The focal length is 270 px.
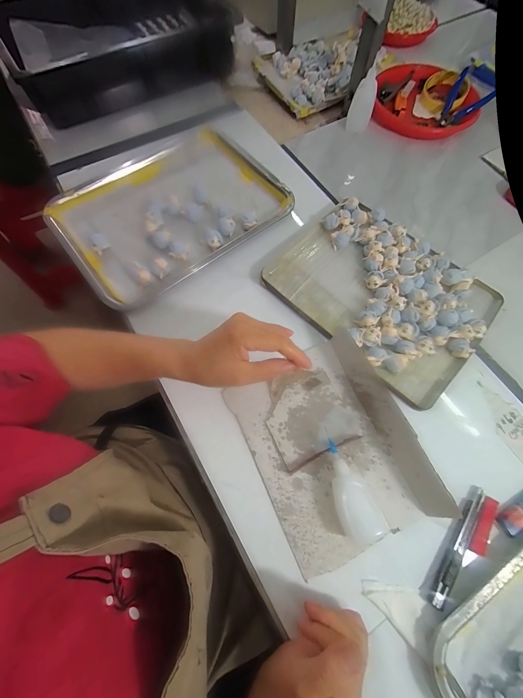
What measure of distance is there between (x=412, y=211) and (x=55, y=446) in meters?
0.616

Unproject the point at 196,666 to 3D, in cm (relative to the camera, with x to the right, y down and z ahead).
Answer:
(-4.7, 23.1, 19.7)

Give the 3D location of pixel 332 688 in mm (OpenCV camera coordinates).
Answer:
(54, 257, 206)

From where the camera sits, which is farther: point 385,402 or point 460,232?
point 460,232

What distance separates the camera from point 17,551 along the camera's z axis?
16.1 centimetres

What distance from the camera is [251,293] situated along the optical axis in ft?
1.385

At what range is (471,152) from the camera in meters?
0.549

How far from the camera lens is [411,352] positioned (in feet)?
1.206

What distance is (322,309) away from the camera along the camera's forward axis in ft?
1.329

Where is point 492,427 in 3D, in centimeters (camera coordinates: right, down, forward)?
(30.3, 10.3, 35.6)

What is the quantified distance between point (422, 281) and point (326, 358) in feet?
0.627

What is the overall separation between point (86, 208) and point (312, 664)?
2.107 ft

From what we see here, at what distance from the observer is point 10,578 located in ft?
0.515

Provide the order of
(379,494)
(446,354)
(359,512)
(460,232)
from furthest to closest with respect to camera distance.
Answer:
(460,232) → (446,354) → (379,494) → (359,512)

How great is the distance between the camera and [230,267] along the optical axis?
422 millimetres

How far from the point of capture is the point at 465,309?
386mm

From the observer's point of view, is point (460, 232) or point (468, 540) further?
point (460, 232)

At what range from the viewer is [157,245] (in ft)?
1.382

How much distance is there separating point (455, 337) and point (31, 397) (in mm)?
507

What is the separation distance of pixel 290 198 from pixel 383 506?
471 millimetres

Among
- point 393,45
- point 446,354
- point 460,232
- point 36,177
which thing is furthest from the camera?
point 36,177

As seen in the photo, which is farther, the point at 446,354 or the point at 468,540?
the point at 446,354
